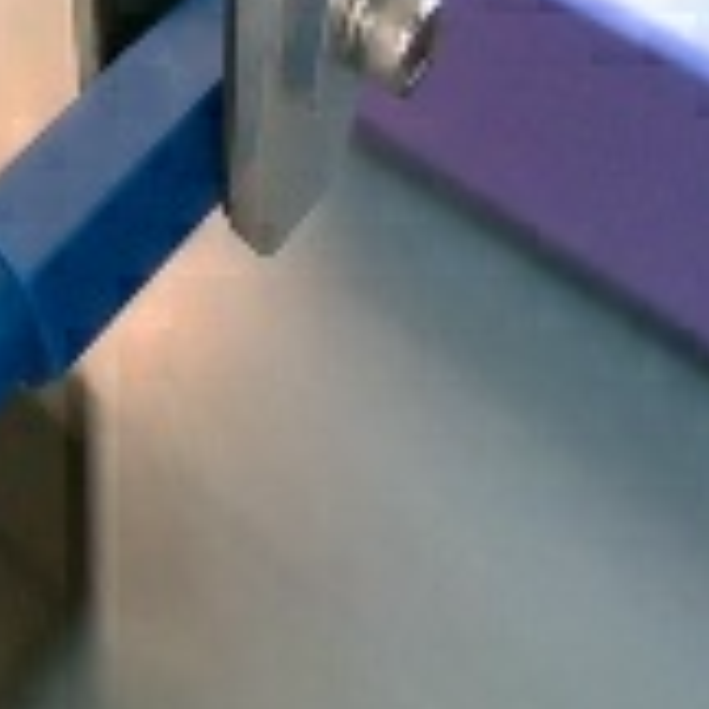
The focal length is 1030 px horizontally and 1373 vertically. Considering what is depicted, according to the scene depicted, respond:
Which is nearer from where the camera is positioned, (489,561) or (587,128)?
(489,561)

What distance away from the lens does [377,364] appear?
9.23 inches

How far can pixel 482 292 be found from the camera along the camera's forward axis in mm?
251

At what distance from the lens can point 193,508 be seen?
0.677 feet

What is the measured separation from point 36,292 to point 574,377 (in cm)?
15.1

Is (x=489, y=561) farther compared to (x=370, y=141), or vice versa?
(x=370, y=141)

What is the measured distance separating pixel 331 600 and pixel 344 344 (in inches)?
1.95

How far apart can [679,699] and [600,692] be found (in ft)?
0.05

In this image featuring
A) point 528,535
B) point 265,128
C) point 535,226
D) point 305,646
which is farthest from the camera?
point 535,226

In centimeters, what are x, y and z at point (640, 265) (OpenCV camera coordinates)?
(6.2, -1.5, 24.6)

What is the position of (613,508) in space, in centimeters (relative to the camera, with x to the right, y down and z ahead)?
(5.2, 2.4, 22.7)

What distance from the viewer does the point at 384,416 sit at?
227 millimetres

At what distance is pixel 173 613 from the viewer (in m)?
0.20

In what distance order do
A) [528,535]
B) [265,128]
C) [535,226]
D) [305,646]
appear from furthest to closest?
[535,226] > [528,535] > [305,646] > [265,128]

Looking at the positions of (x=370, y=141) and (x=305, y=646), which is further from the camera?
(x=370, y=141)

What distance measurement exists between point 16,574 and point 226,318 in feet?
0.23

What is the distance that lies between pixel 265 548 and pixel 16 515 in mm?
51

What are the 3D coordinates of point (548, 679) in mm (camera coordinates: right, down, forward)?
(35, 46, 204)

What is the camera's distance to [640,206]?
0.24 meters

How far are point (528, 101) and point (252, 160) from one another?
4.71 inches

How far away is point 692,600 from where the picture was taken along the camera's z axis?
219mm

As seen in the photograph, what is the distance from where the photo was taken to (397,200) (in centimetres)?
26.1

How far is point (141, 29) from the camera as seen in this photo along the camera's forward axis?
0.477ft
